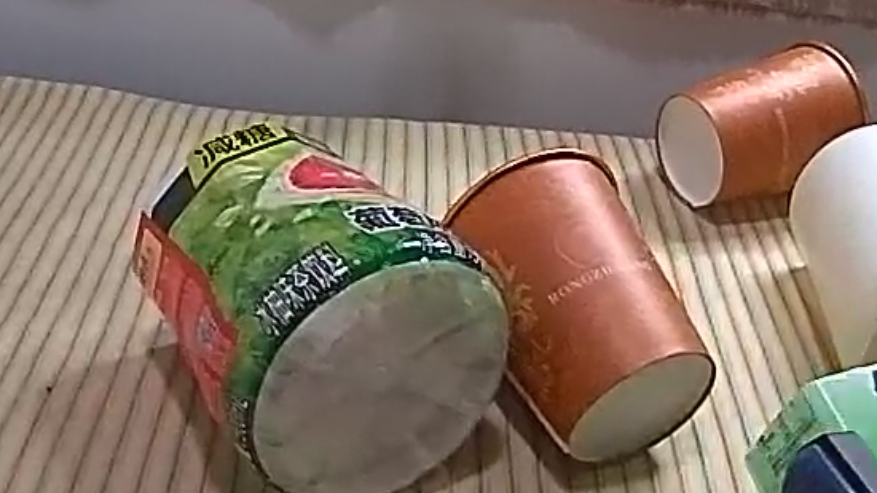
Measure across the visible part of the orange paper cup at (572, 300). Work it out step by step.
Physical span ≈ 10.0 cm
Edge pixels: (501, 167), (650, 445)
Span in the image = √((650 - 501)² + (445 - 167)²) = 315 px
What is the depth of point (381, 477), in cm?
26.5
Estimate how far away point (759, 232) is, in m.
0.415
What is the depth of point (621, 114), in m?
0.525
